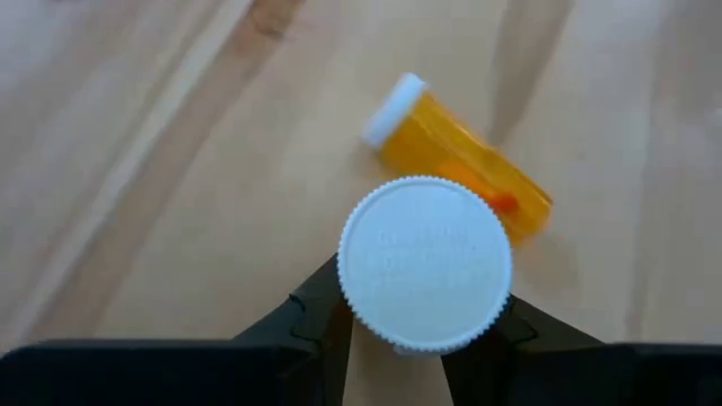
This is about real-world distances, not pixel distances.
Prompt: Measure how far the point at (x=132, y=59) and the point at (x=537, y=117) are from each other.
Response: About 15.9 centimeters.

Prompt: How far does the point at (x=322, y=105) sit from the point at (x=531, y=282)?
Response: About 10.3 centimeters.

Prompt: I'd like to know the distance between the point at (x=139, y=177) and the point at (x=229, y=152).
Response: About 2.8 centimeters.

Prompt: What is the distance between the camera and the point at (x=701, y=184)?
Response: About 17.5 centimeters.

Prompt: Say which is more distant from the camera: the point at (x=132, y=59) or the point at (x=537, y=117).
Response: The point at (x=537, y=117).

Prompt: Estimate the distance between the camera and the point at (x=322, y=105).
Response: About 13.5 centimeters.

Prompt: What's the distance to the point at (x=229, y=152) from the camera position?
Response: About 12.2 centimeters.

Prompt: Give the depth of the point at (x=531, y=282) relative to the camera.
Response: About 13.8 centimeters.

